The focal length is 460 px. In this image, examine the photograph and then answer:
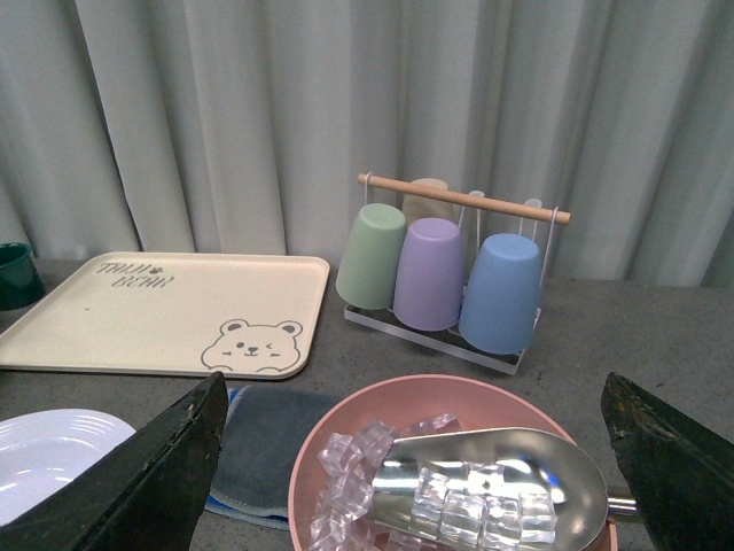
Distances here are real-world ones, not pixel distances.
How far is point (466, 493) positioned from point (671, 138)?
1.862ft

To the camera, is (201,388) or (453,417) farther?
(453,417)

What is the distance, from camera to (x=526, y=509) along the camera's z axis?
0.921 ft

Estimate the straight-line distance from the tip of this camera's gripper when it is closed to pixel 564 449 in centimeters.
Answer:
24.3

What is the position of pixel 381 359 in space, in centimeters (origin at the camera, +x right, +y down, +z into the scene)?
(1.6, 9.3, 54.1)

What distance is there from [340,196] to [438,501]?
0.465 meters

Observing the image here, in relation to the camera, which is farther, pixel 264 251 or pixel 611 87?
pixel 264 251

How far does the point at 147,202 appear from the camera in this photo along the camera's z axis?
67.7cm

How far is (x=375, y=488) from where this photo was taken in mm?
309

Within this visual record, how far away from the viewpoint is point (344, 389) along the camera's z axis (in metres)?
0.498

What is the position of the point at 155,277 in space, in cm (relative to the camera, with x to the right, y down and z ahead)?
(-32.3, -0.6, 69.3)

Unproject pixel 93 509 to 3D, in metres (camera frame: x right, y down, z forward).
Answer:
(-0.038, 0.031, 0.062)

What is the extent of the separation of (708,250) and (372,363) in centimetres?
52.7

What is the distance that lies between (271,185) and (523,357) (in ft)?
1.365

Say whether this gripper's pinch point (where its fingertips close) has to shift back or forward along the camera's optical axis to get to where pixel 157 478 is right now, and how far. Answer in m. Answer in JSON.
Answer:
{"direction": "back", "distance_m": 0.028}

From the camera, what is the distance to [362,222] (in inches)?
19.61

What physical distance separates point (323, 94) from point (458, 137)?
0.188 meters

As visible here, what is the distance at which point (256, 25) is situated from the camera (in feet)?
1.812

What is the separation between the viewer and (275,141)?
649 mm

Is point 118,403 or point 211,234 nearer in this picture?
point 118,403

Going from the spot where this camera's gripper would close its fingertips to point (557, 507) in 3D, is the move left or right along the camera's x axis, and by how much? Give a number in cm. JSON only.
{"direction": "right", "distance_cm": 10.9}

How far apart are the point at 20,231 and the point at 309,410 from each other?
0.628 meters

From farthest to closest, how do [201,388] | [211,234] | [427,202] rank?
[211,234], [427,202], [201,388]

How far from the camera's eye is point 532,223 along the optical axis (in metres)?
0.543

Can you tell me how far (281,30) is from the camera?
56.6cm

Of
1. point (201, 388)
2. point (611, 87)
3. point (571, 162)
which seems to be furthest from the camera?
point (571, 162)

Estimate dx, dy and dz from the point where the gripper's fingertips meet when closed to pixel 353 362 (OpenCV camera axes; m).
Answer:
(-0.024, 0.073, 0.436)
